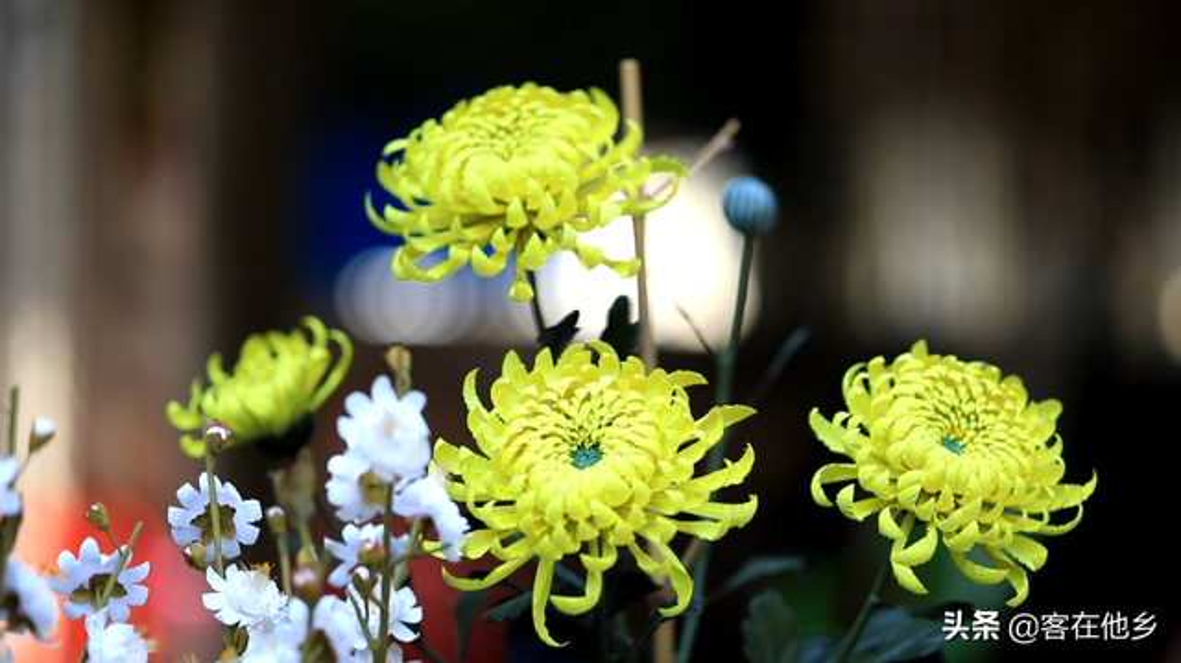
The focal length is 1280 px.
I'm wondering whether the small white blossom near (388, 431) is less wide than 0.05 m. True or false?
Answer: True
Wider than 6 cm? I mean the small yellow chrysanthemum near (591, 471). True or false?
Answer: True
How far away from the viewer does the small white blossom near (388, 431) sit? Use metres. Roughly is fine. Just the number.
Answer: 0.29
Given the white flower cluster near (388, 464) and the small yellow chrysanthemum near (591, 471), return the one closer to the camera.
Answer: white flower cluster
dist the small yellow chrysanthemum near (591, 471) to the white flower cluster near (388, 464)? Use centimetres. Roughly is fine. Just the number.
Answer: 7
